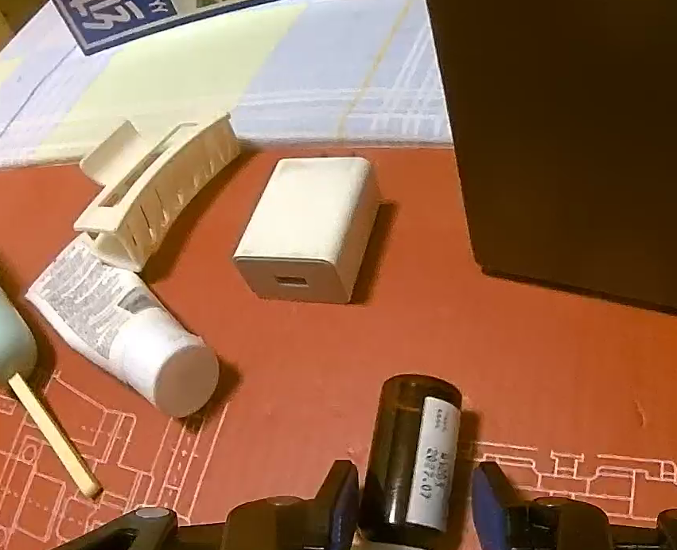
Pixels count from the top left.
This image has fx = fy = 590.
How far is pixel 196,247 from where the picture was taken? Report lengths in mm. No need to be exact. Spell it out. two hundred fifty-eight millimetres
How far is pixel 617,0 from where the picture was taken? Report lengths in mm. No need to be exact. Spell it out. one hundred three millimetres
How far is pixel 393,232 from where the picture was taken? Report lengths in mm. No need to be exact. Spell it out. two hundred thirty millimetres
How far is pixel 196,157 from where the picture was taken? Report lengths in mm. No need to be exact. Spell it out. two hundred sixty-seven millimetres
How far is pixel 368,94 from where the picture was taken? Report lengths in mm. No need to be exact. Spell it out. two hundred eighty-seven millimetres
